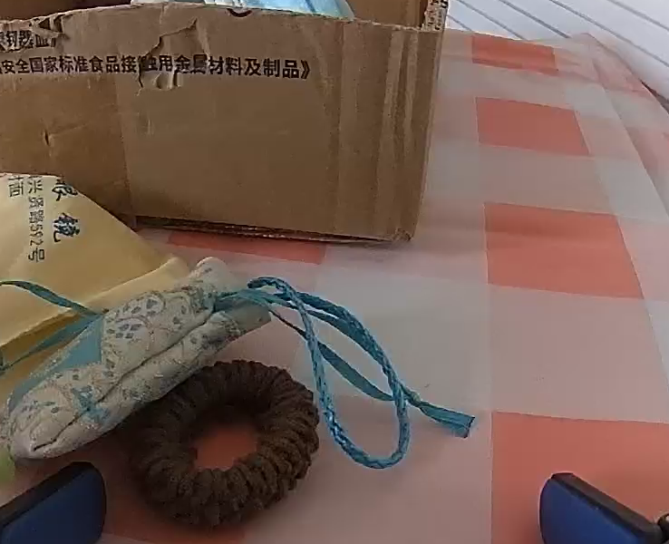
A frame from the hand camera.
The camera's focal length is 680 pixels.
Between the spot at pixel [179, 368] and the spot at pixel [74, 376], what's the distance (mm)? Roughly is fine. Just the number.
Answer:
25
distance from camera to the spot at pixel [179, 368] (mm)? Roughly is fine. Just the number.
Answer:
147
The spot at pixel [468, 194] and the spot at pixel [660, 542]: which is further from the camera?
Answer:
spot at pixel [468, 194]
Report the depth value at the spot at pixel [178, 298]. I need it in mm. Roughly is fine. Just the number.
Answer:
155
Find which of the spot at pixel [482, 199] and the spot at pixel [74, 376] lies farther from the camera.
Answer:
spot at pixel [482, 199]
